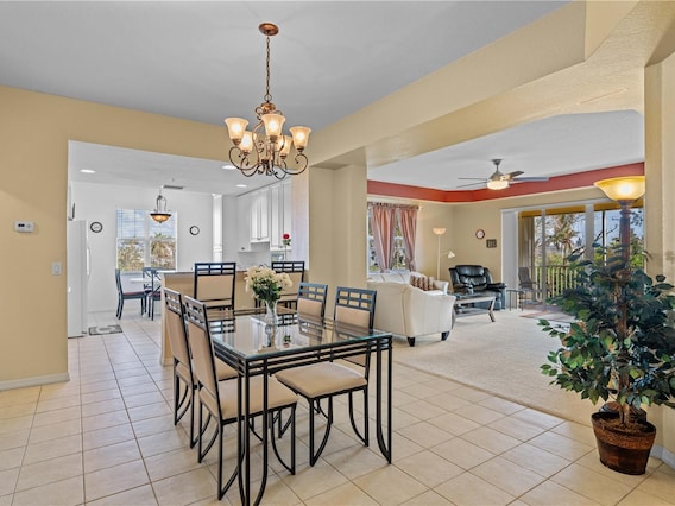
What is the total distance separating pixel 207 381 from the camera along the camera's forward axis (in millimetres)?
2007

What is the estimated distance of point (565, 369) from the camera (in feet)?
8.00

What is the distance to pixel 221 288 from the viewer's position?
4258mm

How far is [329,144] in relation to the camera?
4.68 m

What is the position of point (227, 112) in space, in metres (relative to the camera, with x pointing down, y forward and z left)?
(-1.50, 4.15, 1.17)

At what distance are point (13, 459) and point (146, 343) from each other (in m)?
3.00

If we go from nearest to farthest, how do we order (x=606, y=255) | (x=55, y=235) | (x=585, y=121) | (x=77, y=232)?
(x=606, y=255), (x=55, y=235), (x=585, y=121), (x=77, y=232)

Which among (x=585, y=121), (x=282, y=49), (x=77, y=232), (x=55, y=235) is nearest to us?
(x=282, y=49)

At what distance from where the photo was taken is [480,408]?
3.15 metres

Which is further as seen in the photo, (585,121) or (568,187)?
(568,187)

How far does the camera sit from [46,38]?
2.73 metres

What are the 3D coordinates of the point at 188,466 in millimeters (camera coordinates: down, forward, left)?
(1232, 2252, 863)

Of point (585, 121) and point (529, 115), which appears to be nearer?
point (529, 115)

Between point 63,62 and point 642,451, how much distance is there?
15.4ft

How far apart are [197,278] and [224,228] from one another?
451 centimetres

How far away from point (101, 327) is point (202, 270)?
3.38 meters

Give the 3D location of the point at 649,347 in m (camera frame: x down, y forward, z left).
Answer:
(0.51, 2.12, -1.68)

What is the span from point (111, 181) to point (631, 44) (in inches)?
273

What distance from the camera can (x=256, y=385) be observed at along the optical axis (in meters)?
2.22

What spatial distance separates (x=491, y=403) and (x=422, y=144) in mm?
2517

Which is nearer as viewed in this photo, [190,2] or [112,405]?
[190,2]

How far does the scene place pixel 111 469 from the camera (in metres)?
2.22

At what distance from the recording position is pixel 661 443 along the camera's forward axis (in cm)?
236
